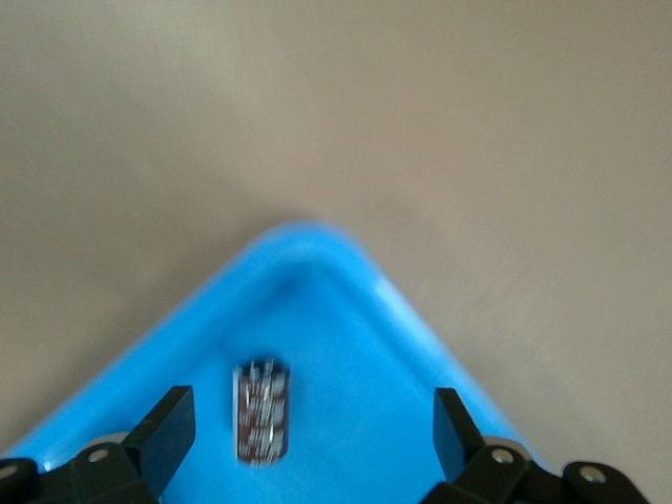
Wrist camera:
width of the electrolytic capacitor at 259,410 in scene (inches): 1.1
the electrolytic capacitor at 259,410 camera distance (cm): 19.7
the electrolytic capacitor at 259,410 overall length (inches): 2.1
